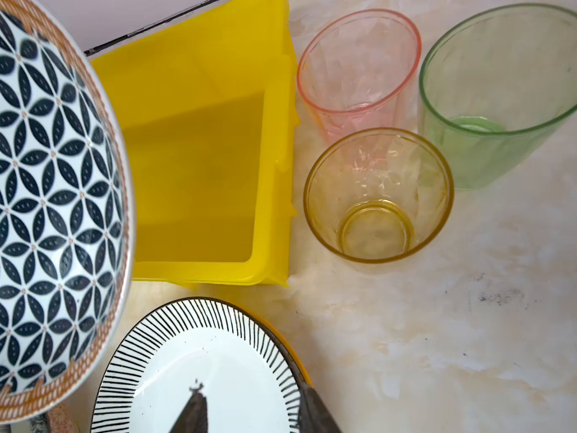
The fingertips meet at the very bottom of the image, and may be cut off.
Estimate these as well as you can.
The arm's lateral step to align the jaws with the striped plate @ (196, 343) is 5.1 centimetres to the left.
The striped plate @ (196, 343) is at a depth of 27.8 centimetres.
